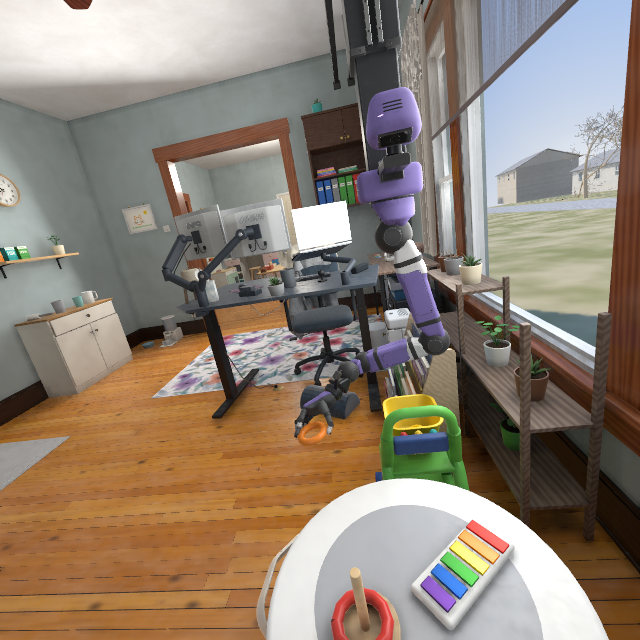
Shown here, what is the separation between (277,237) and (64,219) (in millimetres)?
3354

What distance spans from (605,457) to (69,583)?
2.032 m

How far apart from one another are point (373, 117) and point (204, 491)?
5.686ft

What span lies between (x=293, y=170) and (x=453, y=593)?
4028mm

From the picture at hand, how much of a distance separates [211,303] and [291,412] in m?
0.886

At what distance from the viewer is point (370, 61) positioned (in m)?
0.828

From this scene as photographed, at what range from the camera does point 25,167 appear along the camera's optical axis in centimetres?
334.9

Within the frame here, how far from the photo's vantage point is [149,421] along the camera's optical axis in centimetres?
239.7

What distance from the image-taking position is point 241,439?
6.484ft

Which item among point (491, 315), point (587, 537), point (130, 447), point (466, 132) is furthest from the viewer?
point (130, 447)

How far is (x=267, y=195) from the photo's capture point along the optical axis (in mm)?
7888

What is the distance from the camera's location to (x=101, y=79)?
3196mm

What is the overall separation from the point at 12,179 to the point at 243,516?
3.957 m

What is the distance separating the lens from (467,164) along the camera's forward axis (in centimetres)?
197.3

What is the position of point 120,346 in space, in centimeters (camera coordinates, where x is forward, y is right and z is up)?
(378.4, -234.2, -31.1)

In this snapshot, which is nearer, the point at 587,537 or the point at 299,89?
the point at 587,537

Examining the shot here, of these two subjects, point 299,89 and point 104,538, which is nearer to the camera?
point 104,538

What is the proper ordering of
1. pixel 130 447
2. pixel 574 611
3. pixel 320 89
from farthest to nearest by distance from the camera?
1. pixel 320 89
2. pixel 130 447
3. pixel 574 611

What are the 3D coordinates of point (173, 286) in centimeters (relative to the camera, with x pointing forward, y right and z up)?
(445.3, -202.4, 46.3)

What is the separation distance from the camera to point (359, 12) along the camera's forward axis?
2.599 ft

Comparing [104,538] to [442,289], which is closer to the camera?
[104,538]

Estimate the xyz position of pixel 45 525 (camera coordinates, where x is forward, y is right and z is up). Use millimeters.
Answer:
(1583, -1349, -1010)

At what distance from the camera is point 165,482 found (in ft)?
5.665
